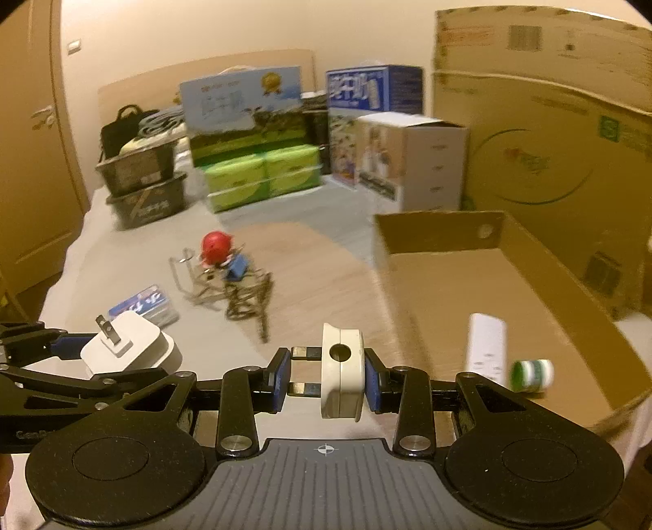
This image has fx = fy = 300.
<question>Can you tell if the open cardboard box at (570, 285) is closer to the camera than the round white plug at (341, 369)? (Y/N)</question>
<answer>N</answer>
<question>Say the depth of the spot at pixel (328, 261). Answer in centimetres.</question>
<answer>42.9 cm</answer>
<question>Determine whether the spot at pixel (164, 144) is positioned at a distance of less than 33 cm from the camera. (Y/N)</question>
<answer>N</answer>
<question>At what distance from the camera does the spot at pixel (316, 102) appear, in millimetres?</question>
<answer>1380 mm</answer>
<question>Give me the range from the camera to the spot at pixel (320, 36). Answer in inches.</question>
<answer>56.5 in</answer>
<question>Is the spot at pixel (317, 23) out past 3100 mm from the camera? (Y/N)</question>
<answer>N</answer>
